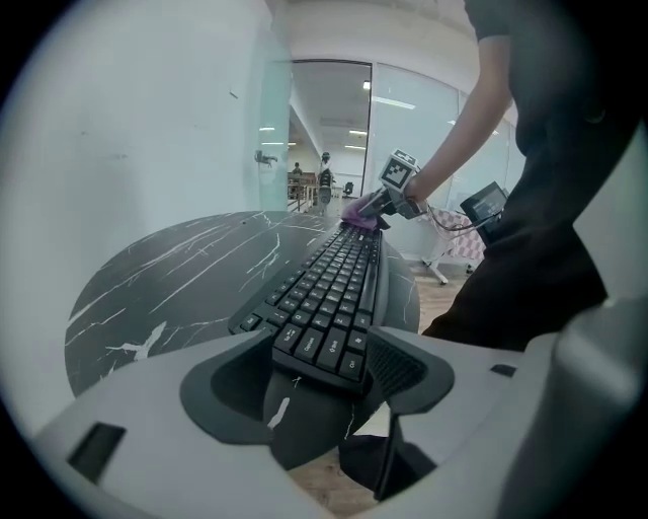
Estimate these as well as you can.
[request] Checking: how far is point (430,374) from my camera right now? (in inches)
[reply] 1.6 in.
[request] what is distance of point (292,318) to the camera
(in inches)
[reply] 5.5 in.
[request] Which one is deeper in the image, point (298,374) or point (332,142)?
[reply] Point (332,142).
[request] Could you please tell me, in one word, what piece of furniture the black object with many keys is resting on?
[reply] Table
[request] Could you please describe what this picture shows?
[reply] A gripper's camera looks over a dark marbled round table with a black keyboard on it, while a person in dark clothing stands at the right holding another device near a purple cloth.
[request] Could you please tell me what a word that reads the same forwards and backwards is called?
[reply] It is called a palindrome.
[request] How far does the cloth at (355,214) lie from the point of view of this shot? (in inches)
[reply] 16.8 in.
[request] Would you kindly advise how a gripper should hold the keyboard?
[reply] Gently by its edges, avoiding the keys.
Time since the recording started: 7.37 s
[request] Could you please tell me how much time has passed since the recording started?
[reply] 7.37 seconds
